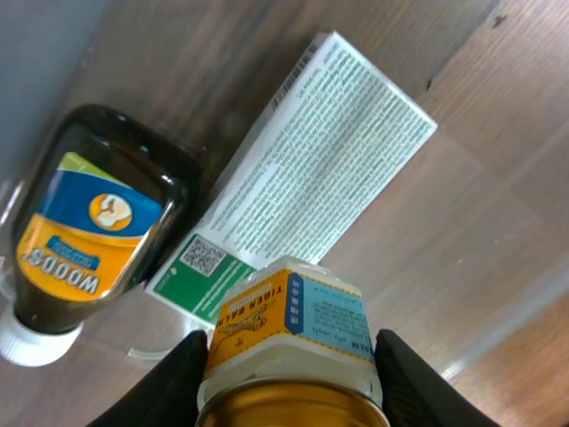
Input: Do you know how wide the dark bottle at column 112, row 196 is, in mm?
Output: 50 mm
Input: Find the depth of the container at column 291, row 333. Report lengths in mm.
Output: 77 mm
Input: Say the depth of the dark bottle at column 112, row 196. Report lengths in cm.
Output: 13 cm
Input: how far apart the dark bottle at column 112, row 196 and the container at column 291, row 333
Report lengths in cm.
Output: 9 cm
